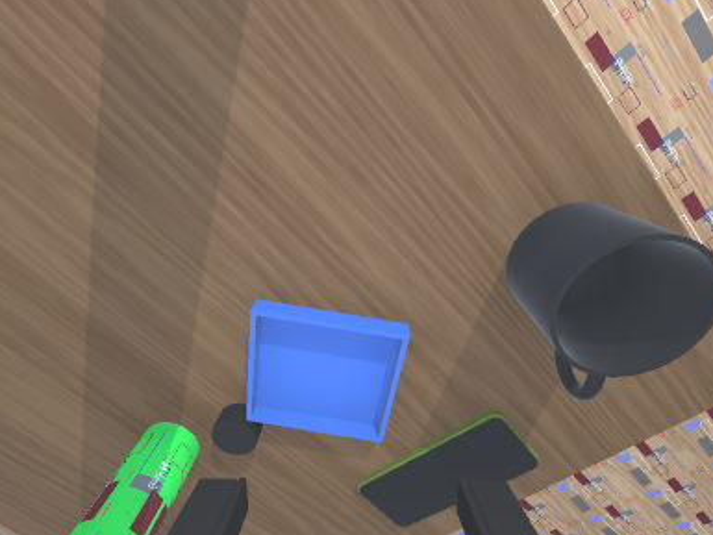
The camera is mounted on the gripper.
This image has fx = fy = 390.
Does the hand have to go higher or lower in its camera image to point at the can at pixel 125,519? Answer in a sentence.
Going by the hand-eye camera, the hand must shift toward the can at pixel 125,519 down.
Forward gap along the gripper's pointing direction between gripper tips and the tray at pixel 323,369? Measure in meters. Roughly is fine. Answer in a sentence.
The remaining forward travel before the fingers are even with the tray at pixel 323,369 is 0.19m.
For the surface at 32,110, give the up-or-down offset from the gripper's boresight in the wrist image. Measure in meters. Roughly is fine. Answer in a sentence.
The tool-frame vertical offset from the gripper line to the surface at 32,110 comes out to 0.16m up.
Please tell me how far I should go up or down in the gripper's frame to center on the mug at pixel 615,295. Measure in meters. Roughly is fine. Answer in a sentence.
The up/down offset of the mug at pixel 615,295 from the tool axis, in the gripper frame, is 0.04m up.
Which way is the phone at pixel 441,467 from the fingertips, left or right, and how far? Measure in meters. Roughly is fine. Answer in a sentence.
To be in line with the phone at pixel 441,467, the fingertips should slide 0.08m to the right.
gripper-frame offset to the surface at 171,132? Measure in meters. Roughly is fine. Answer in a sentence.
The three-part move needed to put the fingertips on the surface at 171,132 is 0.12m to the left, 0.14m up and 0.16m forward.
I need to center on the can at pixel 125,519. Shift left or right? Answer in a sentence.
To grasp the can at pixel 125,519, the jaws have to slide left.
